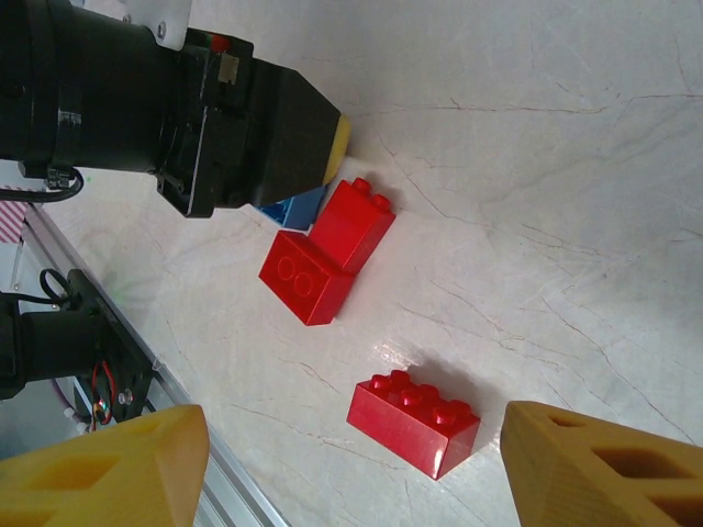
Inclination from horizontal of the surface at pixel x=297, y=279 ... 1°
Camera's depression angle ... 52°
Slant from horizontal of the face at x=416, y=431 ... 2°
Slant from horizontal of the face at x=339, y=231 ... 1°
